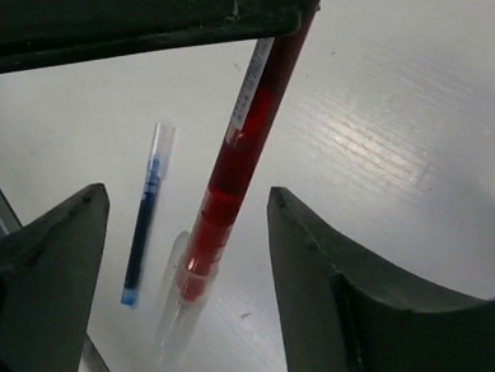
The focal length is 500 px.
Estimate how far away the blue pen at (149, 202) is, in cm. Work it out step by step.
Actual size ≈ 14.2 cm
Edge pixels: (128, 304), (166, 123)
Size in pixels = √((166 − 128)² + (304 − 123)²) = 185 px
Depth = focal length × actual size ÷ size in pixels = 500 × 14.2 ÷ 185 = 38.4 cm
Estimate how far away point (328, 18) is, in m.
0.341
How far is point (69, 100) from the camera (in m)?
0.496
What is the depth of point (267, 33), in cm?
9.8
